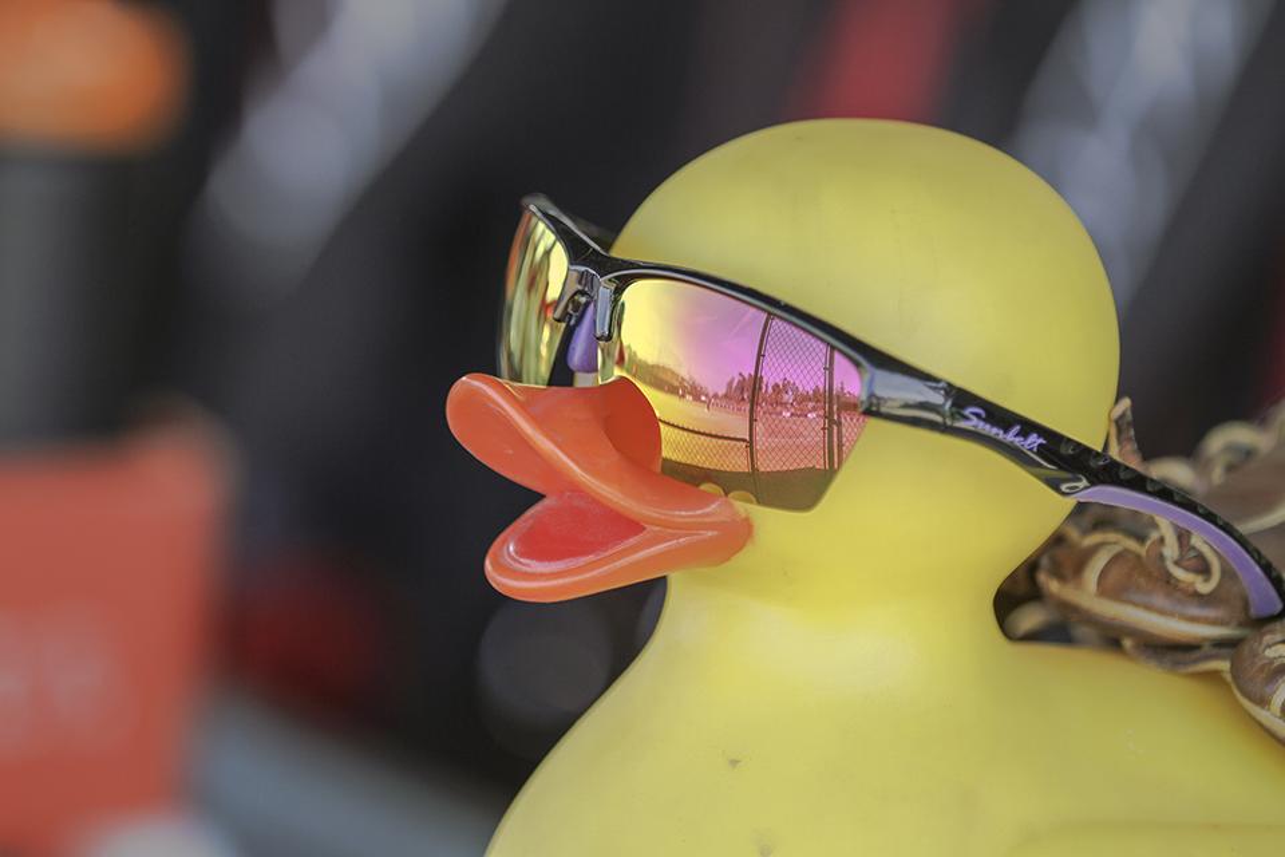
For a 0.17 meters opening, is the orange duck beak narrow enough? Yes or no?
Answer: yes
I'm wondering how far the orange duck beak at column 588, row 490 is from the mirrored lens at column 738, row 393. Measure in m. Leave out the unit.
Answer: 0.040
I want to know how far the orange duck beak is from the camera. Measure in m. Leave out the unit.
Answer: 0.566
